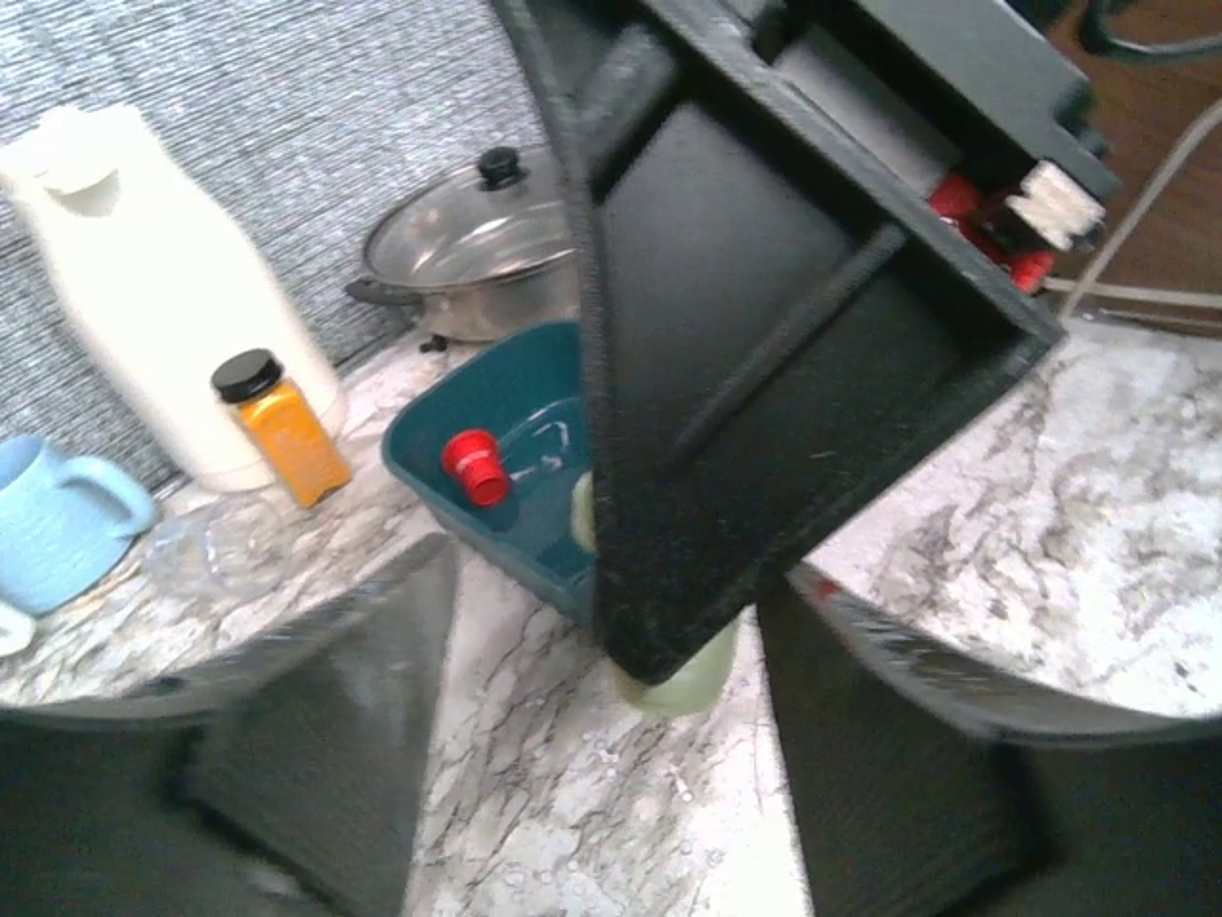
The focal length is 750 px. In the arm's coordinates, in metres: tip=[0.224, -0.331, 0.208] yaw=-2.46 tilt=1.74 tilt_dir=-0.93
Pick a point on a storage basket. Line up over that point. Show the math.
Storage basket: at (501, 541)
Going straight down, the gripper lands at: (718, 914)
Gap right in the picture ≈ -0.080 m
Gap up in the picture ≈ 0.146 m
Picture right, in the arm's axes = (cos(yaw), sin(yaw)) = (cos(-2.46), sin(-2.46)) = (-0.777, -0.630)
Picture up, in the arm's axes = (-sin(yaw), cos(yaw)) = (0.630, -0.777)
Move = gap right * picture right + gap up * picture up = -0.080 * (-0.777, -0.630) + 0.146 * (0.630, -0.777) = (0.154, -0.063) m
Goal = tip + move = (0.224, -0.331) + (0.154, -0.063) = (0.378, -0.394) m
Length of the move = sqrt(0.154^2 + (-0.063)^2) = 0.166 m
Lined up already (within 0.02 m)? 0.166 >= 0.02, so no
